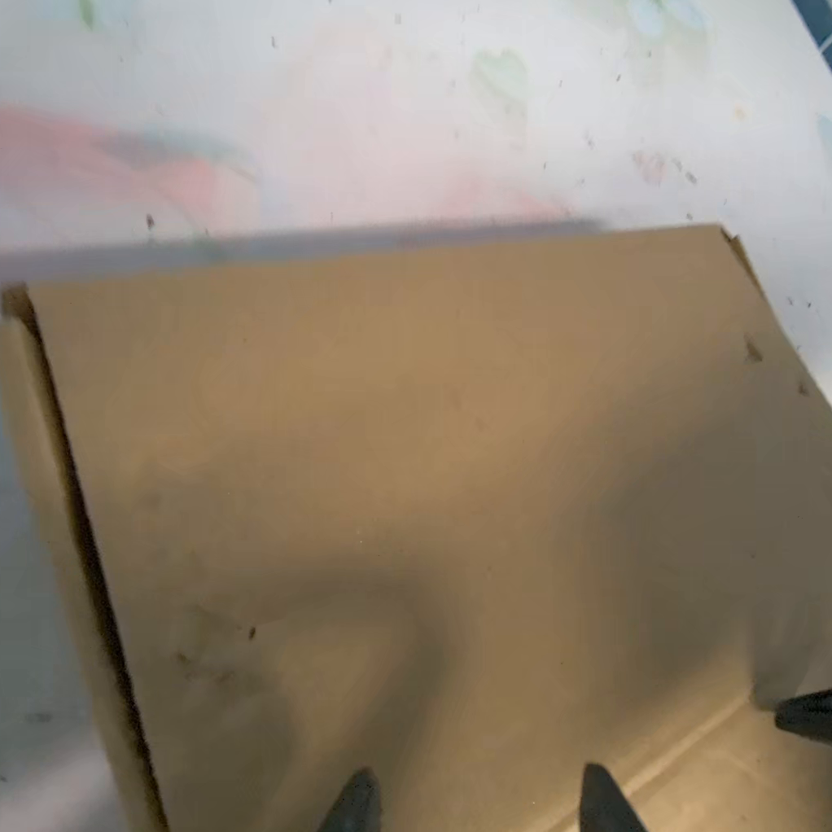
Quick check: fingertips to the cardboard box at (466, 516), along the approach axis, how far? 0.071 metres
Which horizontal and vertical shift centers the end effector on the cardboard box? 0.001 metres to the left, 0.009 metres up
